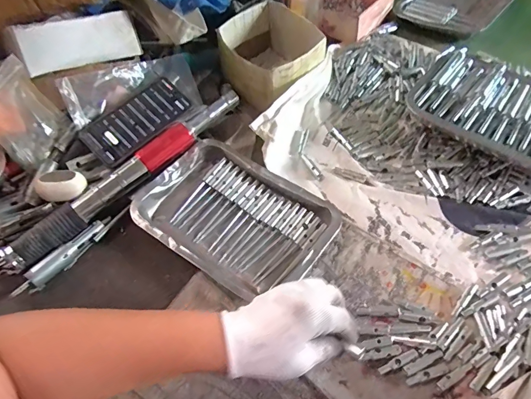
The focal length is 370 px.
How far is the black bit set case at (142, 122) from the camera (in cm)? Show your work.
Opposite edges: (93, 153), (176, 86)
Real span ≈ 15.7 cm
Span in the image = √((176 - 93)² + (153 - 86)²) = 107 px
Distance = focal length × real span / span in the image = 370 × 15.7 / 107 = 54.3 cm
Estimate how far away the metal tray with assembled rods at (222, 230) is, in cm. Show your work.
Opposite edges: (161, 172), (309, 273)
Real span ≈ 24.7 cm
Span in the image = √((309 - 161)² + (273 - 172)²) = 179 px
Distance = focal length × real span / span in the image = 370 × 24.7 / 179 = 51.1 cm
